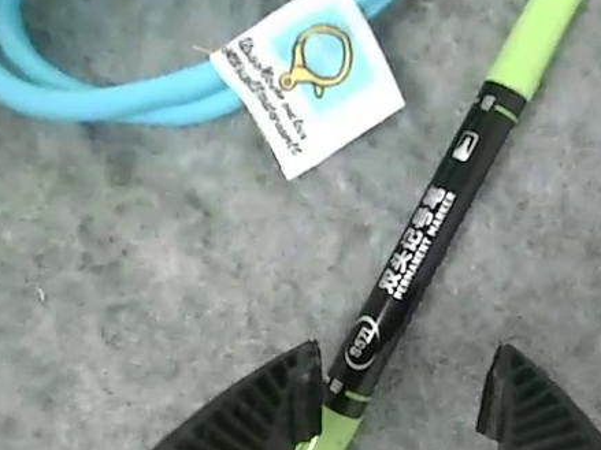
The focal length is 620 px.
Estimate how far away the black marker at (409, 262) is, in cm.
13.2
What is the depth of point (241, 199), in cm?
13.2
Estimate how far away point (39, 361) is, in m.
0.14
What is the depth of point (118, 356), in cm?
13.6
